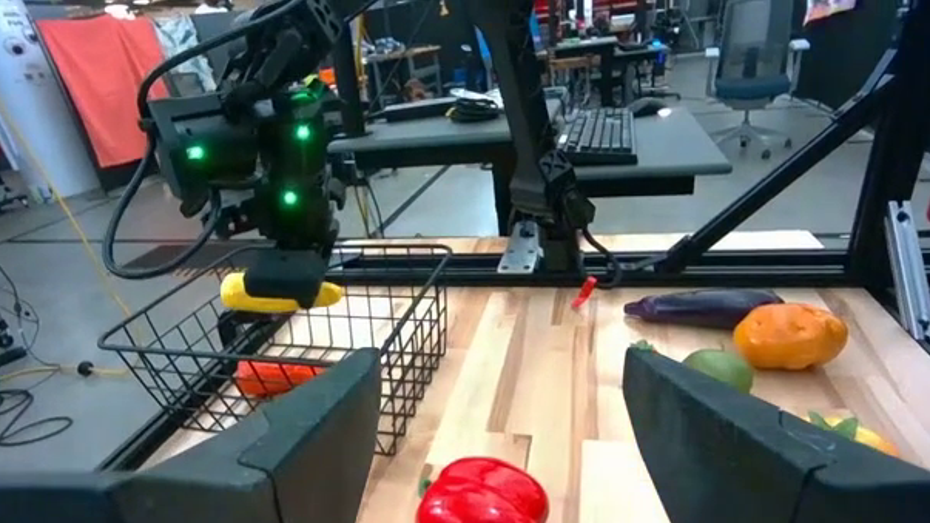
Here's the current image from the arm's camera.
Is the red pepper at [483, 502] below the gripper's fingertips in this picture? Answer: Yes.
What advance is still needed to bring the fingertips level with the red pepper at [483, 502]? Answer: About 14.6 cm along the axis.
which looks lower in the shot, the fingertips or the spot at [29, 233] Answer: The fingertips are lower in the shot.
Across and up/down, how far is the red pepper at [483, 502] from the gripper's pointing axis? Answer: Go 0.4 cm to the right and 17.8 cm down.
